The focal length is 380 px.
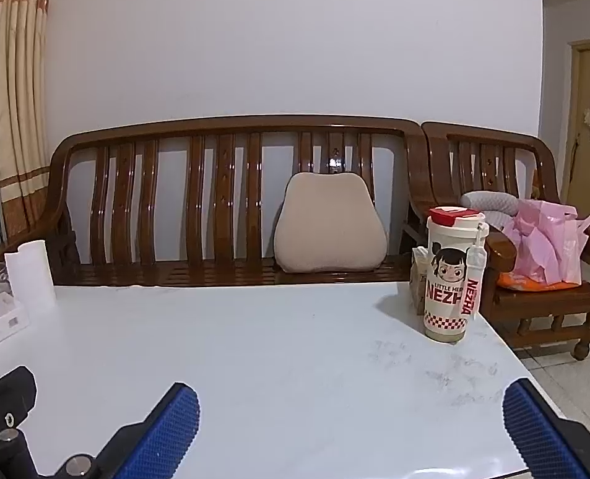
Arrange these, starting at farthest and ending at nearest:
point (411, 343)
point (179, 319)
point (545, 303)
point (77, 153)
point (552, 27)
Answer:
point (552, 27) > point (77, 153) > point (545, 303) > point (179, 319) > point (411, 343)

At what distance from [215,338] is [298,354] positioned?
0.445ft

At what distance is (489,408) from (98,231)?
5.461 ft

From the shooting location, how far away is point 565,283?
1109mm

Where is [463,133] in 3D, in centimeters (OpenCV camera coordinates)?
(73.5, -49.2, 154.8)

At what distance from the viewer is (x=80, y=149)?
1.535m

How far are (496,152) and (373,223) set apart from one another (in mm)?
751

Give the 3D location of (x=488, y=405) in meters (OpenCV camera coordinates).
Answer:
(0.228, 0.198, 0.382)

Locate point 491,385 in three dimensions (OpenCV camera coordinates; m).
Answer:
(0.250, 0.186, 0.417)

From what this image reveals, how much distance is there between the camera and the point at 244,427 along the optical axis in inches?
15.03

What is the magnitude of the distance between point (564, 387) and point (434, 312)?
103.9 centimetres

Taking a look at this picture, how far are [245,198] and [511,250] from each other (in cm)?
103.4

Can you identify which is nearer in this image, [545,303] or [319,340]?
[319,340]

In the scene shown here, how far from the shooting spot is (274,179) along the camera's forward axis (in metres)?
1.622

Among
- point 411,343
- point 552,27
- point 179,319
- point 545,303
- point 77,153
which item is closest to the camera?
point 411,343

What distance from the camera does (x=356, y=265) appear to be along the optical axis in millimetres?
1403

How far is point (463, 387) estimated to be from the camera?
0.421 meters

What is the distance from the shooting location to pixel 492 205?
57.19 inches

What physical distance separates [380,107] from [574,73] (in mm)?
2526

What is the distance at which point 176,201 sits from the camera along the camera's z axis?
5.305 ft

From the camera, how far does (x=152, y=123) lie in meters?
1.551

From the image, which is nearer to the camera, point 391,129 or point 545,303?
point 545,303
